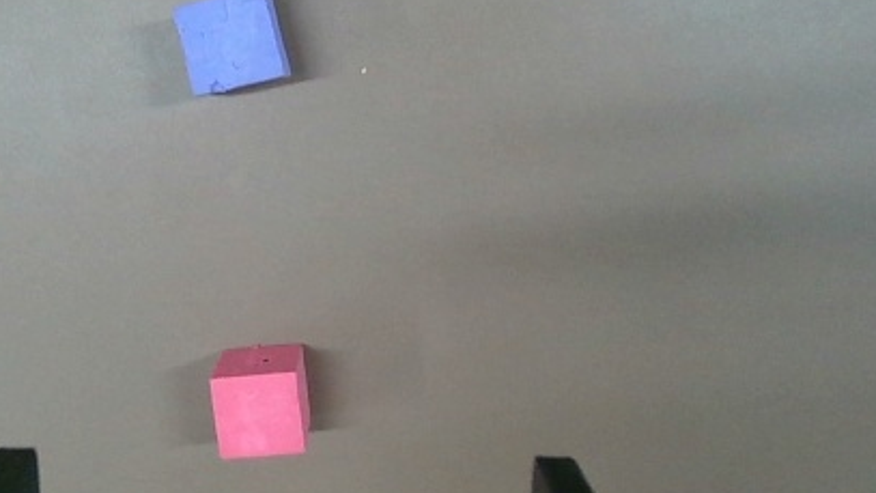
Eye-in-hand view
Q1. Say someone nudges the red-pink block @ <259, 395> straight away from the middle of the picture. Would it slide right or left?
A1. left

Q2. Is the red-pink block @ <259, 395> less or more of a hazard to an arm working on the left side of the view than to one on the right?
A2. more

